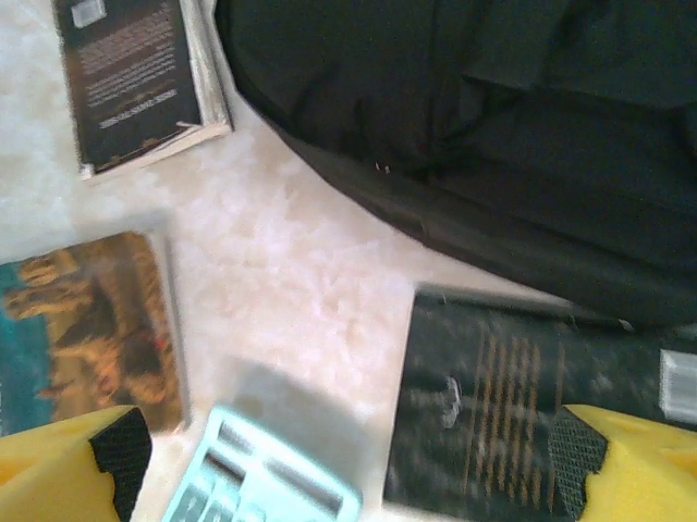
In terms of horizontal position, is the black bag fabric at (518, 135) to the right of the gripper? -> Yes
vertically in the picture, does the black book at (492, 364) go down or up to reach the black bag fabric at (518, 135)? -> up
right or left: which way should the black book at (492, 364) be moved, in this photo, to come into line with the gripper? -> left
